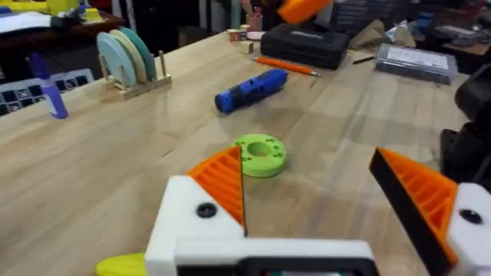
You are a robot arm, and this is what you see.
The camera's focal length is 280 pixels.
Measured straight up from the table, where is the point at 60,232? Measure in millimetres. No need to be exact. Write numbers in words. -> zero millimetres
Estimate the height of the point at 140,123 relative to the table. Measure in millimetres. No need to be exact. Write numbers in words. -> zero millimetres
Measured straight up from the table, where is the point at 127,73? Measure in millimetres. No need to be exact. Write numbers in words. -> fifty-one millimetres
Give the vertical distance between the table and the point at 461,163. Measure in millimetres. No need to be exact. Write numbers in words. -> nineteen millimetres
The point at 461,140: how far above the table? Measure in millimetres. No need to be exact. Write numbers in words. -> fifty-three millimetres
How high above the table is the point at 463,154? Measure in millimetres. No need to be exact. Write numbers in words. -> thirty-six millimetres
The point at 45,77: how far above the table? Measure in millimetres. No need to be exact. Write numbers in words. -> seventy-six millimetres
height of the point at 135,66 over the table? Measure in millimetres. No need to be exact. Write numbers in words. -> sixty-five millimetres
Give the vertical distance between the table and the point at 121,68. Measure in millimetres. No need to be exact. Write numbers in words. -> sixty-three millimetres
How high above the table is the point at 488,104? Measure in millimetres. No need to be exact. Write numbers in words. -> one hundred thirty-two millimetres
